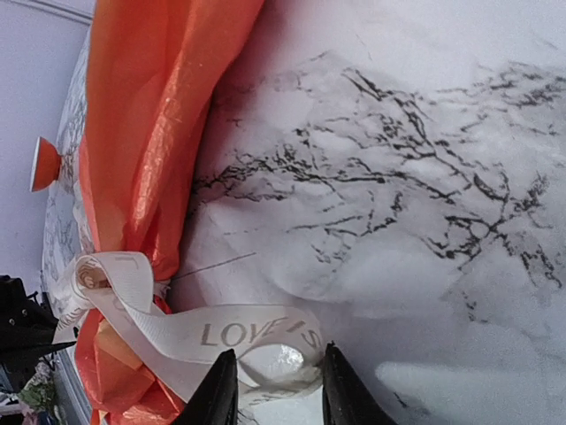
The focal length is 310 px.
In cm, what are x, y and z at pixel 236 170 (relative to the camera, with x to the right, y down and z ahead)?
(-1.8, -1.8, 13.8)

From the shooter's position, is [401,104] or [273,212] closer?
[401,104]

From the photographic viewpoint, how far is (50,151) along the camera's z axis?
0.493 m

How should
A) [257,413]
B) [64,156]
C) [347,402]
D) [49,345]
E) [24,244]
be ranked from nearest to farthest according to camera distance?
[347,402], [257,413], [49,345], [64,156], [24,244]

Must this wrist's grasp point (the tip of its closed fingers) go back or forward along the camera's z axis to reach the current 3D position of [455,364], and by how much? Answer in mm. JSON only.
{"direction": "back", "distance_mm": 24}

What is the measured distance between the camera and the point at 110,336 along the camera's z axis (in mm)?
113

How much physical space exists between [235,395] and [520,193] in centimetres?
10.5

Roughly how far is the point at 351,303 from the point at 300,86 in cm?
8.5

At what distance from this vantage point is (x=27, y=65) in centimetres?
56.6

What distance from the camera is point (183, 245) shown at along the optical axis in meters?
0.161

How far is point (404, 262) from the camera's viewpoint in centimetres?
8.5

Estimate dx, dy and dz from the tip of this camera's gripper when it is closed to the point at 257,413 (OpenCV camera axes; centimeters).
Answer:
(-0.9, 3.8, 2.1)

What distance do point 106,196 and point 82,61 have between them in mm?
652

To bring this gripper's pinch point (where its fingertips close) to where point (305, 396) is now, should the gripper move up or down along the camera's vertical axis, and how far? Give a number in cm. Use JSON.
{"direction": "down", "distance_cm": 1.8}

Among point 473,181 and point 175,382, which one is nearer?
point 473,181

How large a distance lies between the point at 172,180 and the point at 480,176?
0.406 feet

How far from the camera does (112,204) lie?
123mm

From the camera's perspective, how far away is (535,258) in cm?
5.9

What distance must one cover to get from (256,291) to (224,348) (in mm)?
28

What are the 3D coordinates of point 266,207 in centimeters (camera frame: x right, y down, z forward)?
(-0.4, -0.1, 12.3)

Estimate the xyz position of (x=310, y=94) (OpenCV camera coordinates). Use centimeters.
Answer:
(1.4, -4.6, 11.4)

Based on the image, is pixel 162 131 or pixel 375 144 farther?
pixel 162 131

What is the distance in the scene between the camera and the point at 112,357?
0.108 m

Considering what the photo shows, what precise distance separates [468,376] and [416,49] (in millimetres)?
104

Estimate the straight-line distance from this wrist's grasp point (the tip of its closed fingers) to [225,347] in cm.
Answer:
2.1

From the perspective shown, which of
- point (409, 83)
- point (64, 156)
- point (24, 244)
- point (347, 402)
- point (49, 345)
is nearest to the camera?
point (347, 402)

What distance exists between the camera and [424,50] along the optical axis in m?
0.084
